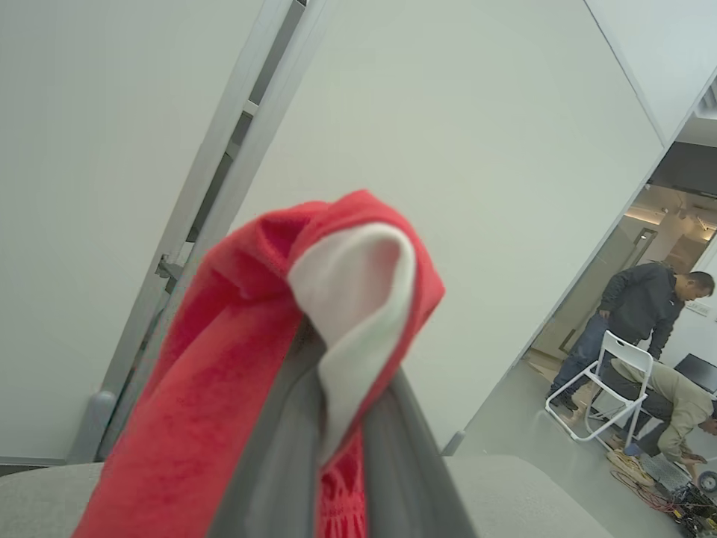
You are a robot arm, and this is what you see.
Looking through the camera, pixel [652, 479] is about 2.57 m away.
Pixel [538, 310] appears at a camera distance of 1.13 m.
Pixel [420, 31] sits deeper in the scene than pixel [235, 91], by 0.08 m.
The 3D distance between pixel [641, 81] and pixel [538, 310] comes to 0.62 m.
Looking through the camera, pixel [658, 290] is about 2.69 m away.
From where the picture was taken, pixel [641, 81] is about 0.88 m away.
